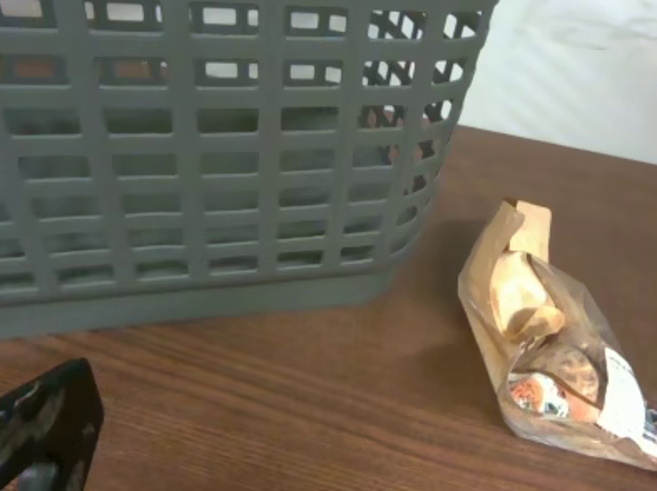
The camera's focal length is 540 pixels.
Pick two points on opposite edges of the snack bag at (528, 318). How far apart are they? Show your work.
Actual size: about 15.1 cm
Edge pixels: (483, 232), (602, 456)
Apparent size = sqrt((602 - 483)^2 + (456 - 232)^2) = 254 px
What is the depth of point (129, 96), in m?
0.22
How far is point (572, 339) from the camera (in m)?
0.29
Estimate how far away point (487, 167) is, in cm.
54.5
